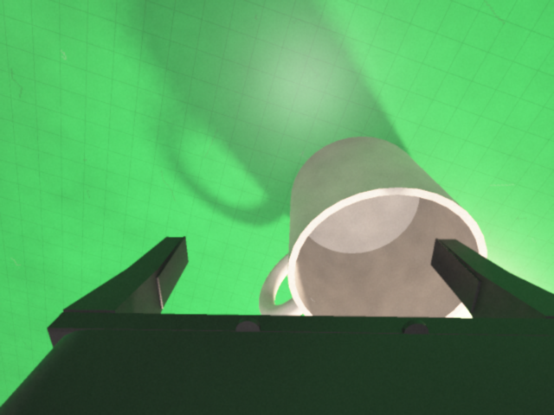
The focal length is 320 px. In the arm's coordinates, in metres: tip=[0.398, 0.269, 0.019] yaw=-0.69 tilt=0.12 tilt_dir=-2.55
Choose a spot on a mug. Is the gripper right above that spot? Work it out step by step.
Mug: at (367, 236)
Spot straight below the gripper: (307, 229)
Offset right in the image ≈ 0.045 m
Offset up in the image ≈ -0.048 m
Image right, in the arm's axes = (cos(yaw), sin(yaw)) = (cos(-0.69), sin(-0.69)) = (0.771, -0.637)
Image up, in the arm's axes = (-sin(yaw), cos(yaw)) = (0.637, 0.771)
Move = offset right × image right + offset up × image up = 0.045 × (0.771, -0.637) + (-0.048) × (0.637, 0.771) = (0.004, -0.066) m
Goal = tip + move = (0.398, 0.269) + (0.004, -0.066) = (0.402, 0.203) m
Distance to move = √(0.004² + (-0.066)²) = 0.066 m
Lined up (within 0.02 m)? 0.066 ≥ 0.02, so no
